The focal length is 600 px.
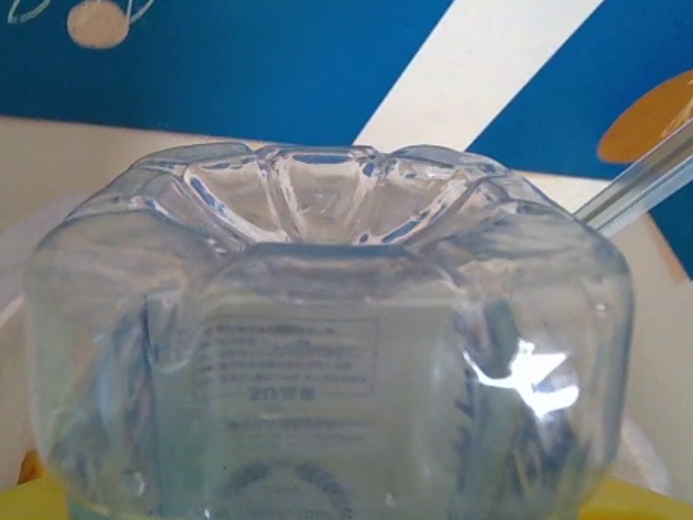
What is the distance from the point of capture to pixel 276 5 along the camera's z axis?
0.379m

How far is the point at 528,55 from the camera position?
0.492 metres

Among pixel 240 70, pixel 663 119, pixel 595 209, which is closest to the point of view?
pixel 240 70

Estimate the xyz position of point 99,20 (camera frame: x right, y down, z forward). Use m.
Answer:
(-0.149, -0.144, 0.348)

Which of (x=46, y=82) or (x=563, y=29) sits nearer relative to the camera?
(x=46, y=82)

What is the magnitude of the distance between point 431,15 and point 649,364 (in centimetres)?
52.5

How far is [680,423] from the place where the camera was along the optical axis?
0.706 meters

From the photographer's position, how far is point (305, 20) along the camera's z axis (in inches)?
15.53

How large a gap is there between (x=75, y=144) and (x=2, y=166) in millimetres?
55

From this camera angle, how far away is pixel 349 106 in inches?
19.00

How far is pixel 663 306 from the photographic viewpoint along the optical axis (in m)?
0.724

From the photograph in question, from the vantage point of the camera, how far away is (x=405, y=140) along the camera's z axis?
1.785 ft

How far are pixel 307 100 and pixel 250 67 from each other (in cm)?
6.1

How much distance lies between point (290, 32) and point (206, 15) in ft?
0.192

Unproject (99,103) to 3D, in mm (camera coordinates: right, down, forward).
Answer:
(-171, -108, 401)

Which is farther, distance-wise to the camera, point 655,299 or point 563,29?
point 655,299

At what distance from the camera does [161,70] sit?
394 mm
